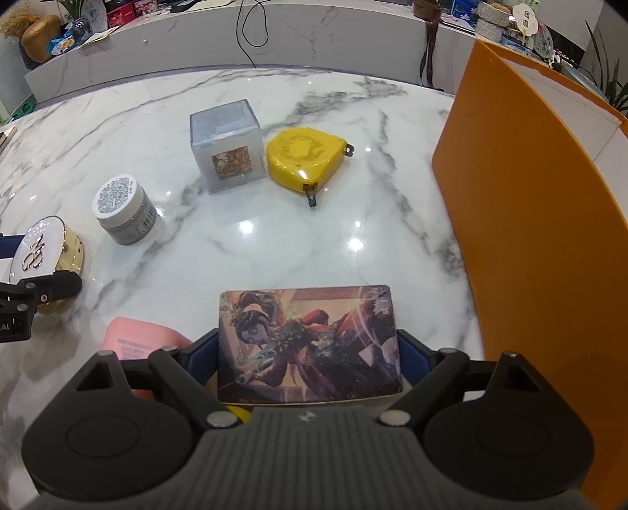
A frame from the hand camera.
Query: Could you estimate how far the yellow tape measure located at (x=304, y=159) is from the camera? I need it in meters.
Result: About 0.190 m from the camera.
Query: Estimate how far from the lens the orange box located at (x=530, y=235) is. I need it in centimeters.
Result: The depth is 11.0 cm.
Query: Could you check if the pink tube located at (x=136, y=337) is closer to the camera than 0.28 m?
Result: yes
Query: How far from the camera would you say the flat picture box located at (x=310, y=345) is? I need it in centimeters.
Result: 12.0 cm from the camera.
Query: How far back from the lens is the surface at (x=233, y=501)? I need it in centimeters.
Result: Estimated at 3.5 cm.
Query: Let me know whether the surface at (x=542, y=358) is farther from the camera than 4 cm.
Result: yes
